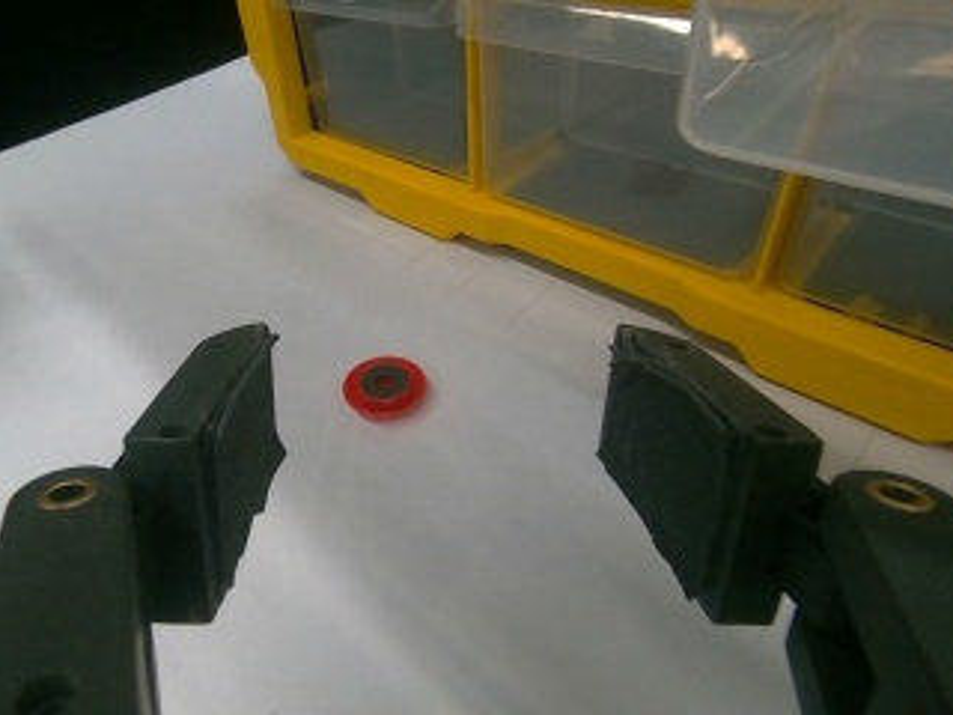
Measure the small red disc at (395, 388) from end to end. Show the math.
Actual size ≈ 2.8 cm
Opposite edges: (343, 388), (424, 388)
Apparent size = 424 − 343 = 81 px
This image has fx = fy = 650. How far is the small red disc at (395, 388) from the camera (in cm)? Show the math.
Distance from the camera = focal length × actual size / apparent size = 650 × 2.8 / 81 = 22.5 cm
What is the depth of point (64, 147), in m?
0.44
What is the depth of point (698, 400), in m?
0.08
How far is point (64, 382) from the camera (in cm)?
25.4
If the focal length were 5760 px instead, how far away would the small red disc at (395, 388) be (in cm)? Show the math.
Distance from the camera = focal length × actual size / apparent size = 5760 × 2.8 / 81 = 199.1 cm
